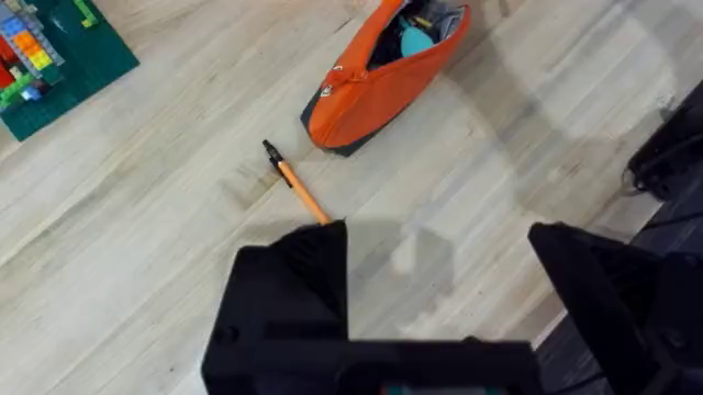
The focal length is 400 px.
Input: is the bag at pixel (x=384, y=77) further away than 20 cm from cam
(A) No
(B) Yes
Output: B
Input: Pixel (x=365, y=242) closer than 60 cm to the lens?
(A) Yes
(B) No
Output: A
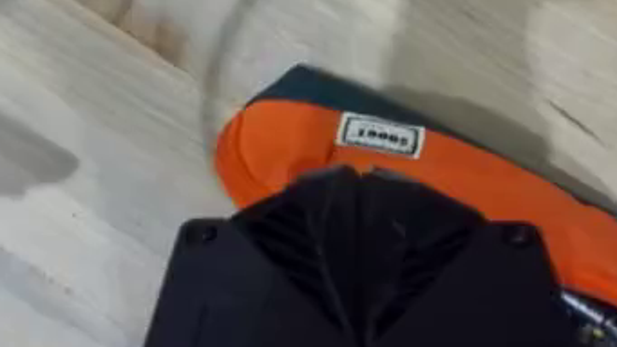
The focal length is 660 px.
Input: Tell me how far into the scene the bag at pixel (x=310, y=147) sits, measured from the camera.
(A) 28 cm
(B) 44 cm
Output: A
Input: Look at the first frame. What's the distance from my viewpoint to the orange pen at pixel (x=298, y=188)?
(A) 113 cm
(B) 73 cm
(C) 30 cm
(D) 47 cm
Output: D
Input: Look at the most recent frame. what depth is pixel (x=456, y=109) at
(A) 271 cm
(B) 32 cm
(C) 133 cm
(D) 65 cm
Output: B
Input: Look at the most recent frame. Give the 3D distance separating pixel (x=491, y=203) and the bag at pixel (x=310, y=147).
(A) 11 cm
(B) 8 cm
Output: B
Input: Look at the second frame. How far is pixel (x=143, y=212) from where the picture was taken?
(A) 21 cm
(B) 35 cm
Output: B
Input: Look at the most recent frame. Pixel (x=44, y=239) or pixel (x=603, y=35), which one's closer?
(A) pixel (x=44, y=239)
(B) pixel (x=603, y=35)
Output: B
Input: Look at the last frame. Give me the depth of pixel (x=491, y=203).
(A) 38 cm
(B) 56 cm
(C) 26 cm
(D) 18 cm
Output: C
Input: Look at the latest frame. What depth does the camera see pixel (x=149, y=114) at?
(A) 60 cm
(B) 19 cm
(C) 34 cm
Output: C
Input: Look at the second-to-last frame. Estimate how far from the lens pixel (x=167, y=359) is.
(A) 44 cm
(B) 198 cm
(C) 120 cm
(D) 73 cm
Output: A
